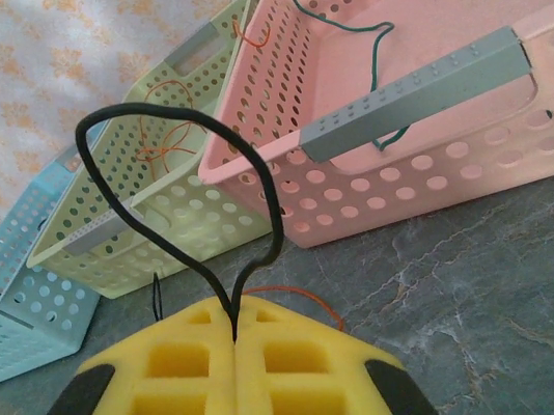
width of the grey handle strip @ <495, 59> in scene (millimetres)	16
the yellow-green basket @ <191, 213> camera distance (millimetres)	262
